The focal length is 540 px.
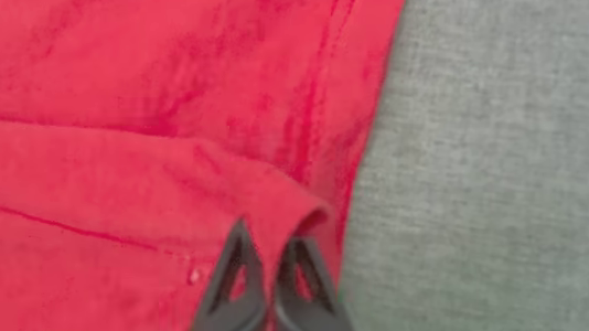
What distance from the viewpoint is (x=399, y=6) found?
0.464 feet

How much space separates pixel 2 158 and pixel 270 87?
2.85 inches

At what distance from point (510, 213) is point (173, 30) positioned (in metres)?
0.095

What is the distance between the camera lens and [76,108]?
0.142m

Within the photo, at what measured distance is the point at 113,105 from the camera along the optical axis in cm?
14.2

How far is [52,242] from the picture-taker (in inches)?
5.28

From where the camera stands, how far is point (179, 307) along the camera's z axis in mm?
125

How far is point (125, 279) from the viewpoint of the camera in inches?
5.09

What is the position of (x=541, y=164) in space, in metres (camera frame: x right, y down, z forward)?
(0.057, 0.000, 0.129)

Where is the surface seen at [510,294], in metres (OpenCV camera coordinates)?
(0.048, 0.029, 0.122)

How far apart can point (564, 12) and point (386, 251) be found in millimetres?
75

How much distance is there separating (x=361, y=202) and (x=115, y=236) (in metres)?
0.061

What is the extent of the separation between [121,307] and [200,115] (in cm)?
5.2

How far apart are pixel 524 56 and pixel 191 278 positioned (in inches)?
3.81

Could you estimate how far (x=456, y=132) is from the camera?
0.133m

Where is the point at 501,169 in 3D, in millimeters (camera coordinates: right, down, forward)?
(48, 1, 129)

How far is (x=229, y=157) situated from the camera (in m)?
0.129

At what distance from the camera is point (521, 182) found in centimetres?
12.8
